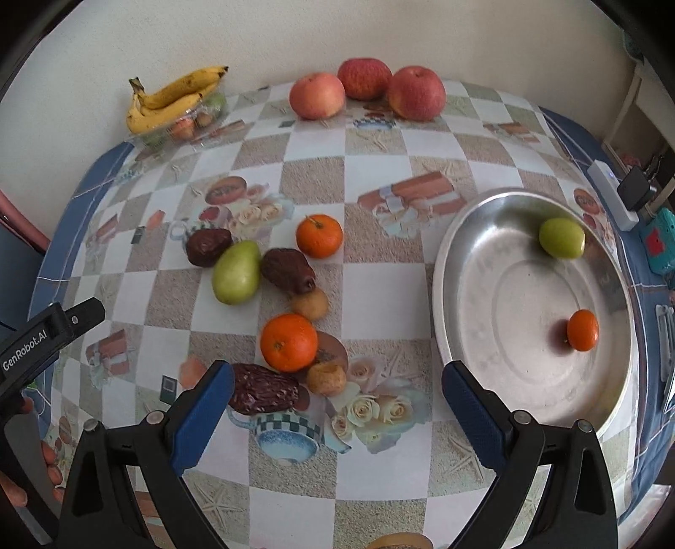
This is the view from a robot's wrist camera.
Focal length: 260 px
Query: With the gripper camera view in mind, would the orange @ (289, 340) be narrower than 80 mm?
Result: Yes
Query: In the wrist camera image, does the orange @ (289, 340) need to be moved right or left to be at the steel bowl @ (505, 300)?
Result: Right
Query: To bring the steel bowl @ (505, 300) to the small round brown fruit @ (312, 305), should the robot move it toward the left or the right side of the image?
Result: Left
Query: In the wrist camera image, does the green fruit @ (235, 279) need to be moved right or left to be at the steel bowl @ (505, 300)?
Result: Right
